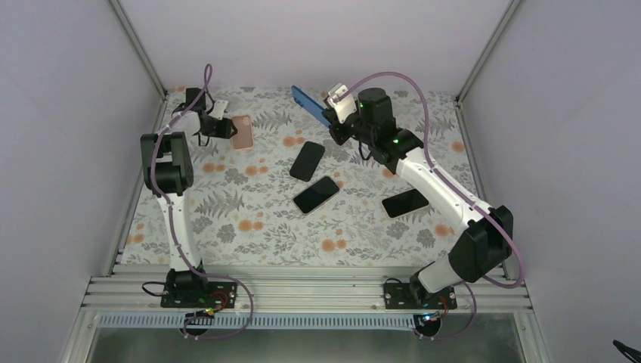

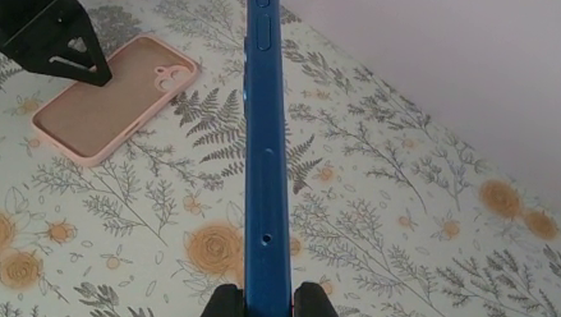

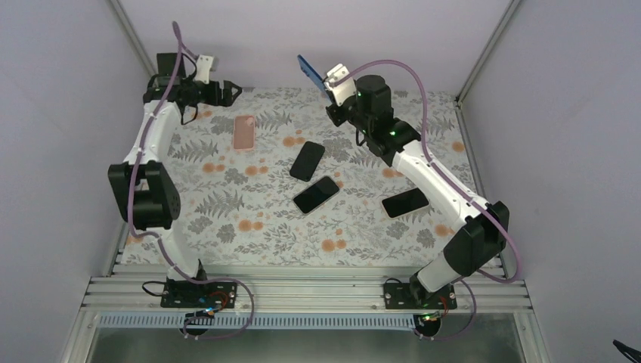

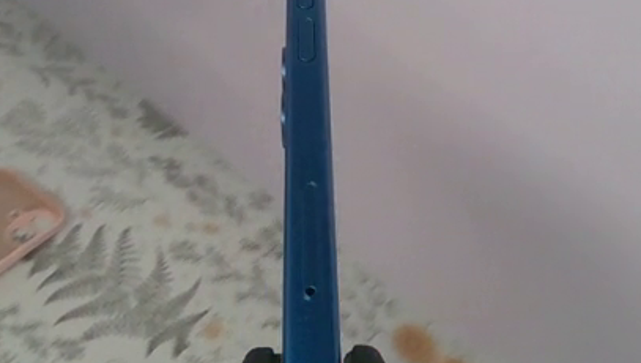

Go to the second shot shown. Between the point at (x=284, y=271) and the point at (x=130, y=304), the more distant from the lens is the point at (x=130, y=304).
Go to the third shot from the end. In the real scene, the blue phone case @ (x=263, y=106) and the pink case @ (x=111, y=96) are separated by 42.1 centimetres, point to point.
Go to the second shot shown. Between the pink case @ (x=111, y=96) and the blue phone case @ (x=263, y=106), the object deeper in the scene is the pink case.
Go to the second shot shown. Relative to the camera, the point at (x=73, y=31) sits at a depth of 43.5 centimetres.
